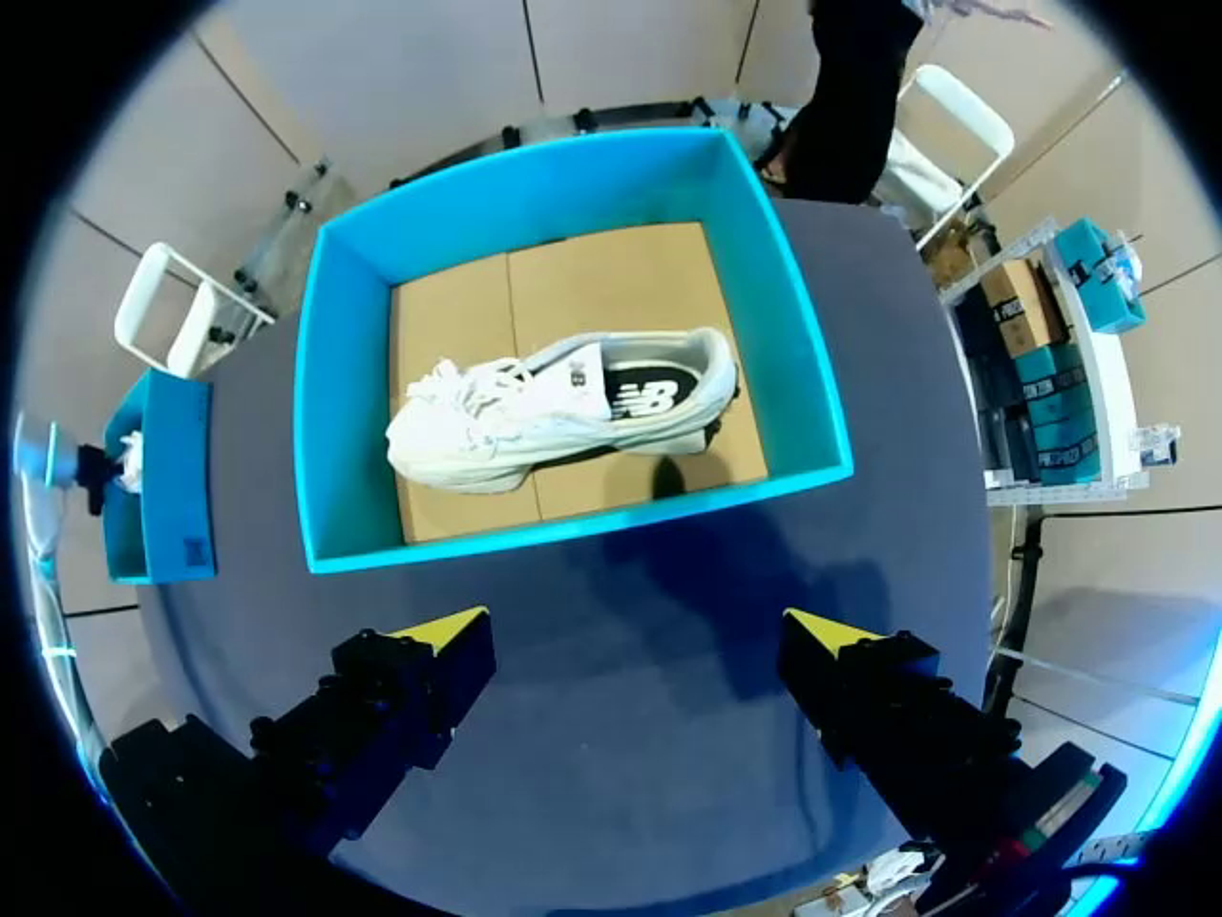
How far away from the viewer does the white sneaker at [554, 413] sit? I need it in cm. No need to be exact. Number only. 25
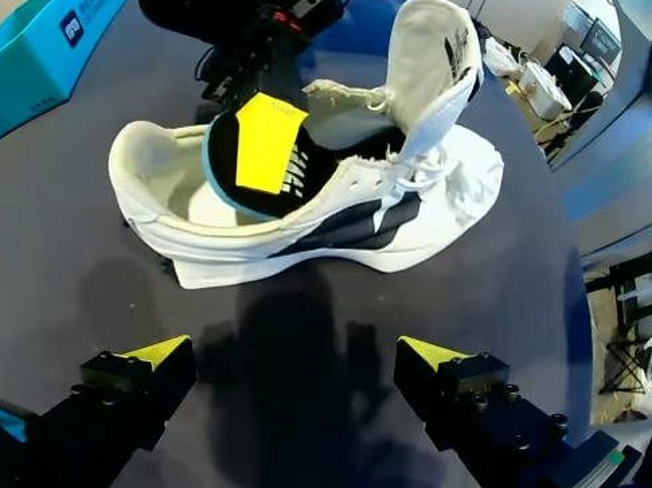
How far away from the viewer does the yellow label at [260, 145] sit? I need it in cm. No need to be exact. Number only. 11
